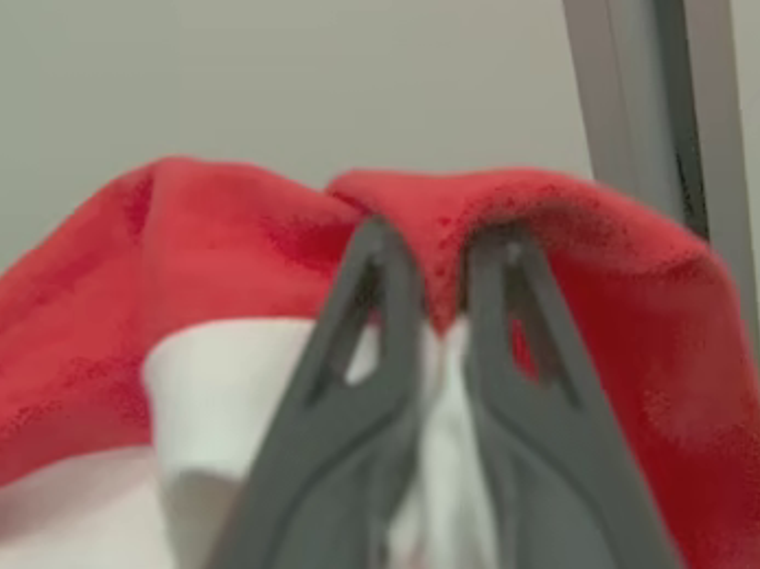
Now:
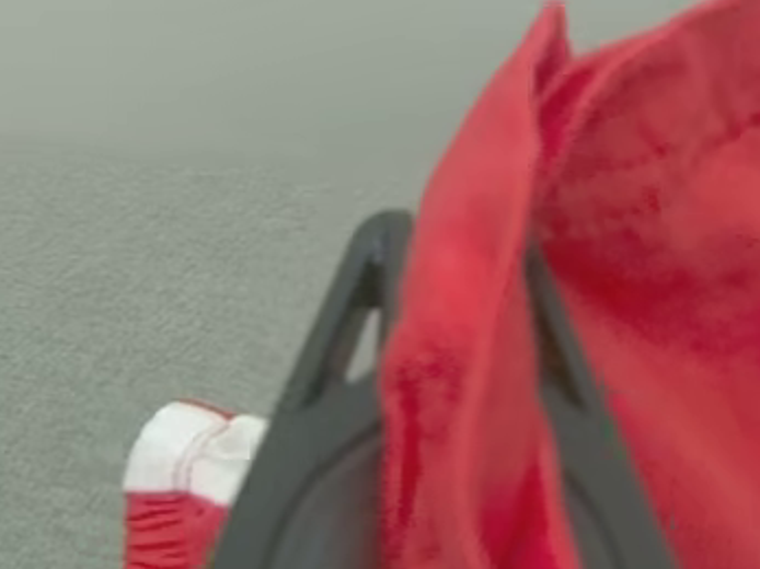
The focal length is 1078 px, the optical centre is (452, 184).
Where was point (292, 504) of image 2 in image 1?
on the gripper
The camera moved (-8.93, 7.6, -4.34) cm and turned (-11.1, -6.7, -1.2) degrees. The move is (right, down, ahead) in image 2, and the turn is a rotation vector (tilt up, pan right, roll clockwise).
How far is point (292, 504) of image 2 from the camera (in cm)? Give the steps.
Match in image 1: it moves with the camera, so can't triangulate
Depth ≈ 7.3 cm
